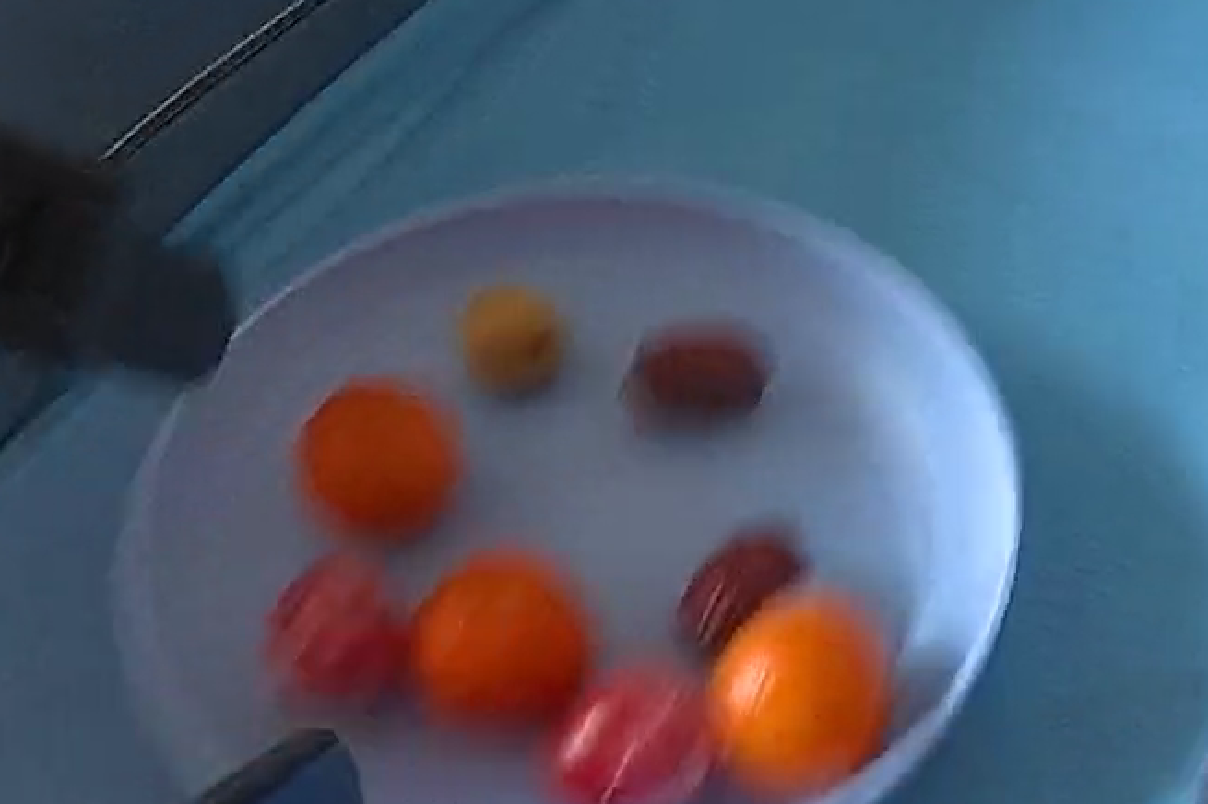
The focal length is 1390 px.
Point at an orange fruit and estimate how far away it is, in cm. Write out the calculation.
Pixel: (806, 679)
Edges: (774, 598), (828, 786)
Span in pixels = √((828 − 774)² + (786 − 598)²) = 196 px
True span ≈ 3.8 cm
Depth = focal length × true span / span in pixels = 1390 × 3.8 / 196 = 26.9 cm
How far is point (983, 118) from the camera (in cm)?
41.9
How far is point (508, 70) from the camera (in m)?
0.441
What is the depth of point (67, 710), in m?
0.277
